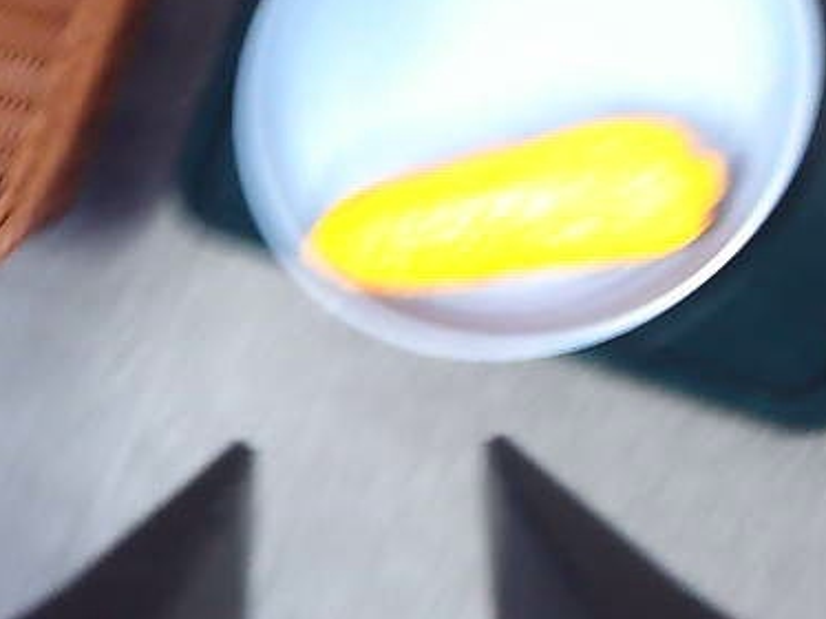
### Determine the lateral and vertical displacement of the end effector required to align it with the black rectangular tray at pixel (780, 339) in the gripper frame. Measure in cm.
13 centimetres right; 8 centimetres down

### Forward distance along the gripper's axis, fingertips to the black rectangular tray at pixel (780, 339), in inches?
7 inches

